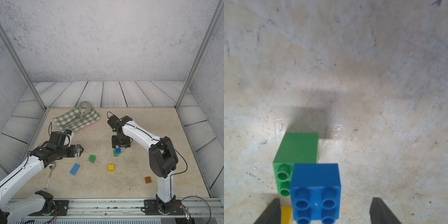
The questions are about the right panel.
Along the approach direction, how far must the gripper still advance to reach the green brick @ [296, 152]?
About 3.2cm along the axis.
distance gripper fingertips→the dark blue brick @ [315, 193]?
I'd put it at 1.0cm.
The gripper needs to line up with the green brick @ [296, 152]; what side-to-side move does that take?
Roughly 2.6cm left for the green brick @ [296, 152].
